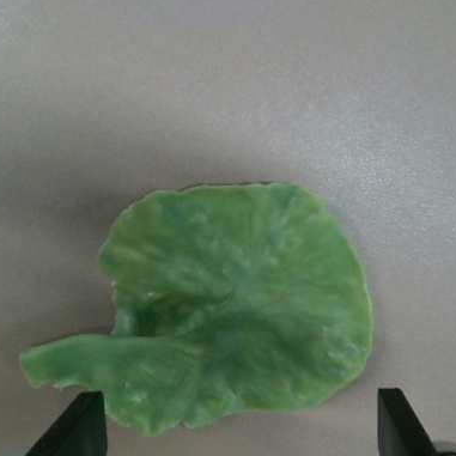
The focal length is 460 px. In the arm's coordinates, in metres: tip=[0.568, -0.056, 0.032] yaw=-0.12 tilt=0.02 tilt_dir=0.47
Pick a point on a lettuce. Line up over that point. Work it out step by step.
Lettuce: pixel (235, 322)
Spot straight below the gripper: (245, 360)
Error right in the image ≈ -0.004 m
Error up in the image ≈ 0.017 m
Image right, in the arm's axes = (cos(yaw), sin(yaw)) = (cos(-0.12), sin(-0.12)) = (0.993, -0.120)
Image up, in the arm's axes = (-sin(yaw), cos(yaw)) = (0.120, 0.993)
Move = error right × image right + error up × image up = -0.004 × (0.993, -0.120) + 0.017 × (0.120, 0.993) = (-0.002, 0.017) m
Goal = tip + move = (0.568, -0.056) + (-0.002, 0.017) = (0.566, -0.039) m
Distance to move = √((-0.002)² + 0.017²) = 0.017 m
Lined up before moving (within 0.02 m)? 0.017 < 0.02, so yes
